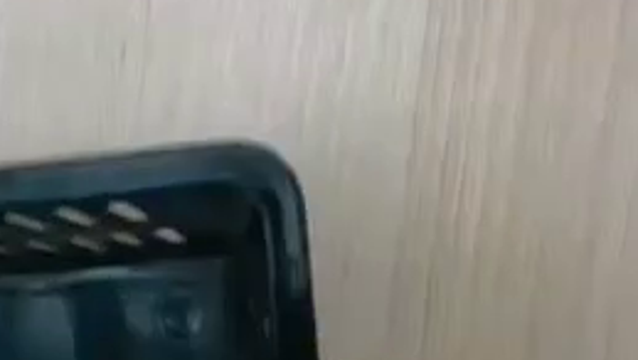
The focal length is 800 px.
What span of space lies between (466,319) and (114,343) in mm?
71

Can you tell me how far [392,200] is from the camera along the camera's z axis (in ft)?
0.55

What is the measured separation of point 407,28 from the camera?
0.17m

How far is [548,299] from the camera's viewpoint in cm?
16.6

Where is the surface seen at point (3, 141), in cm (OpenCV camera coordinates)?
(-6.7, -0.8, 16.3)

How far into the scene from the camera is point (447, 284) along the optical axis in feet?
0.54

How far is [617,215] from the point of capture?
0.17m

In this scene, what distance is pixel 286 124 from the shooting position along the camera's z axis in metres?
0.17

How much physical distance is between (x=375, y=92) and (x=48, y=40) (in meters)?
0.07

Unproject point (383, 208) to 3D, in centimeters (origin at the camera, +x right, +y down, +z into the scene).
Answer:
(1.3, 0.6, 16.7)

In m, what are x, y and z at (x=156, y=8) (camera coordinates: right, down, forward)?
(-0.035, -0.036, 0.170)

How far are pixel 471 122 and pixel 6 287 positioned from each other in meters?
0.10

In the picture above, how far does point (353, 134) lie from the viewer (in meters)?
0.17

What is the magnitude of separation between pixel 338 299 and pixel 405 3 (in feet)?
0.20

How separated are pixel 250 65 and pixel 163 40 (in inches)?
0.74

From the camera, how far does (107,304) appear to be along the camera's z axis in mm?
139

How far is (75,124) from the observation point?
0.17m
